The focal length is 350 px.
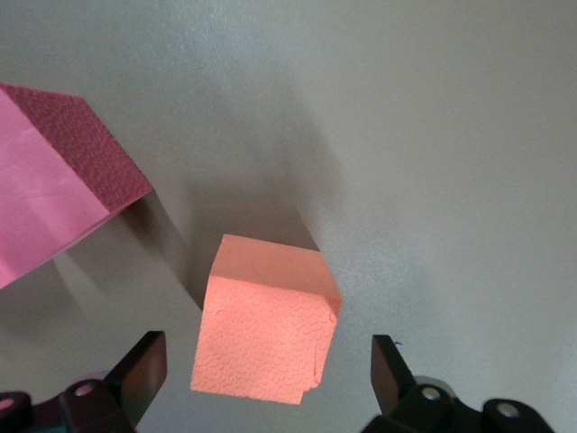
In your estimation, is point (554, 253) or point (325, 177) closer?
point (325, 177)

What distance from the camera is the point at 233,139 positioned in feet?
0.632

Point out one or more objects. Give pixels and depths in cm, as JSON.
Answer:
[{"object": "orange block", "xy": [267, 328], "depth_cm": 15.4}]

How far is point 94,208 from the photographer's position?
0.458 ft

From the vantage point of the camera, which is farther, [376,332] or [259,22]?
[376,332]

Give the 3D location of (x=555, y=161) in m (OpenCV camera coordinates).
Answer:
(0.159, -0.036, 0.208)

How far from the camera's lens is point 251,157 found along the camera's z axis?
0.643 feet

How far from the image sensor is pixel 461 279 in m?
0.224

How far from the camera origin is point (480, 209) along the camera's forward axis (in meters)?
0.213

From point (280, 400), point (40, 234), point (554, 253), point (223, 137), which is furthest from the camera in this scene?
point (554, 253)

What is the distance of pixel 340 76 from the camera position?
0.188 m

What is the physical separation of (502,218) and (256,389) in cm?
17.6

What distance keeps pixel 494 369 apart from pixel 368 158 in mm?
178

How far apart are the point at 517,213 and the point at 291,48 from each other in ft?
0.549

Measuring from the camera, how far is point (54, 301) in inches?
8.30

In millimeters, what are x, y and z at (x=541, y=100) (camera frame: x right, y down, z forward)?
(143, -68, 198)

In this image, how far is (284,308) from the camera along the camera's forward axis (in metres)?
0.152
